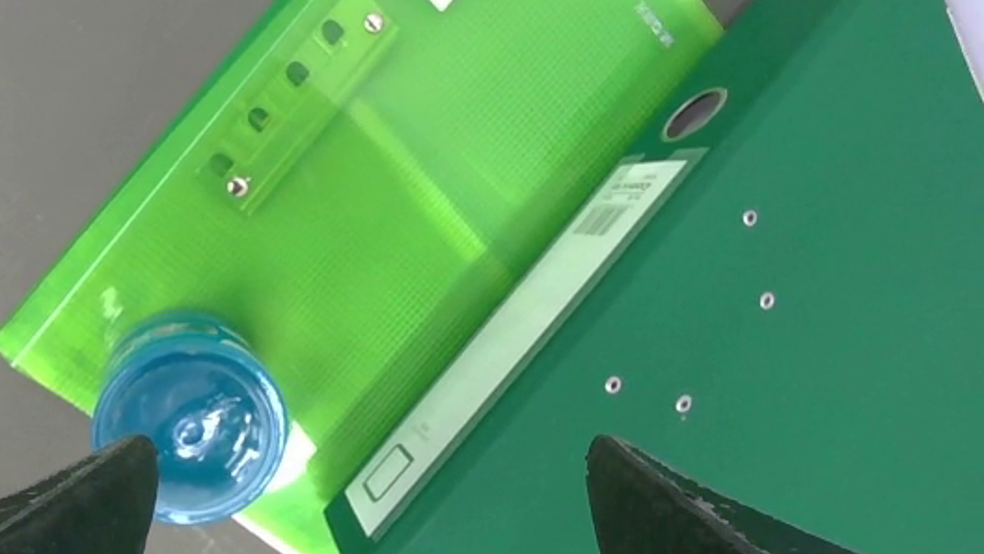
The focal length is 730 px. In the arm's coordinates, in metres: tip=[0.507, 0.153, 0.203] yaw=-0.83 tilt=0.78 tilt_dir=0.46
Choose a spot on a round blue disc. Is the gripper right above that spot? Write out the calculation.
Round blue disc: at (189, 416)
Spot straight below the gripper: (265, 352)
Gap right in the picture ≈ -0.033 m
Gap up in the picture ≈ -0.013 m
Picture right, in the arm's axes = (cos(yaw), sin(yaw)) = (cos(-0.83), sin(-0.83)) = (0.675, -0.738)
Picture up, in the arm's axes = (-sin(yaw), cos(yaw)) = (0.738, 0.675)
Move = gap right · picture right + gap up · picture up = -0.033 · (0.675, -0.738) + (-0.013) · (0.738, 0.675) = (-0.032, 0.016) m
Goal = tip + move = (0.507, 0.153) + (-0.032, 0.016) = (0.475, 0.169) m
Distance to move = √((-0.032)² + 0.016²) = 0.036 m
Lined up (within 0.02 m)? 0.036 ≥ 0.02, so no
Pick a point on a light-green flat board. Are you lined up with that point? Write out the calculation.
Light-green flat board: at (351, 181)
Spot straight below the gripper: (265, 352)
Gap right in the picture ≈ 0.036 m
Gap up in the picture ≈ 0.072 m
Picture right, in the arm's axes = (cos(yaw), sin(yaw)) = (cos(-0.83), sin(-0.83)) = (0.675, -0.738)
Picture up, in the arm's axes = (-sin(yaw), cos(yaw)) = (0.738, 0.675)
Move = gap right · picture right + gap up · picture up = 0.036 · (0.675, -0.738) + 0.072 · (0.738, 0.675) = (0.077, 0.022) m
Goal = tip + move = (0.507, 0.153) + (0.077, 0.022) = (0.584, 0.175) m
Distance to move = √(0.077² + 0.022²) = 0.080 m
Lined up (within 0.02 m)? 0.080 ≥ 0.02, so no
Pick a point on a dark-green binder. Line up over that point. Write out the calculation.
Dark-green binder: at (725, 370)
Spot straight below the gripper: (265, 352)
Gap right in the picture ≈ 0.170 m
Gap up in the picture ≈ -0.001 m
Picture right, in the arm's axes = (cos(yaw), sin(yaw)) = (cos(-0.83), sin(-0.83)) = (0.675, -0.738)
Picture up, in the arm's axes = (-sin(yaw), cos(yaw)) = (0.738, 0.675)
Move = gap right · picture right + gap up · picture up = 0.170 · (0.675, -0.738) + (-0.001) · (0.738, 0.675) = (0.114, -0.126) m
Goal = tip + move = (0.507, 0.153) + (0.114, -0.126) = (0.621, 0.027) m
Distance to move = √(0.114² + (-0.126)²) = 0.170 m
Lined up to begin with (within 0.02 m)? 0.170 ≥ 0.02, so no
